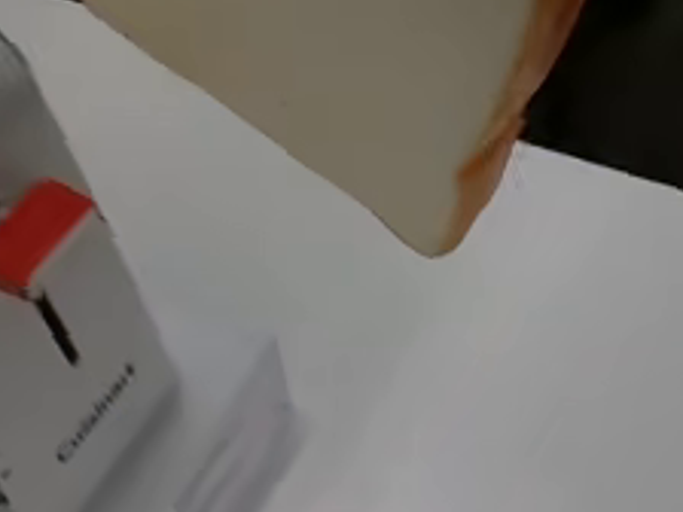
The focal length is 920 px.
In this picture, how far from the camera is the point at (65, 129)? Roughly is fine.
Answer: 585 mm
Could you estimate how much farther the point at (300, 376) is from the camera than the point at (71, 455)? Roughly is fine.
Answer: 127 mm
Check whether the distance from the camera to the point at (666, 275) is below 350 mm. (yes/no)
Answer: No
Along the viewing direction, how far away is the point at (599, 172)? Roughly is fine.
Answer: 521 mm
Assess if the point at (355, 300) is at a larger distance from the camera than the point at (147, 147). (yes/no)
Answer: No
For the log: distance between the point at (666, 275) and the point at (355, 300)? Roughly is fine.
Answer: 154 mm
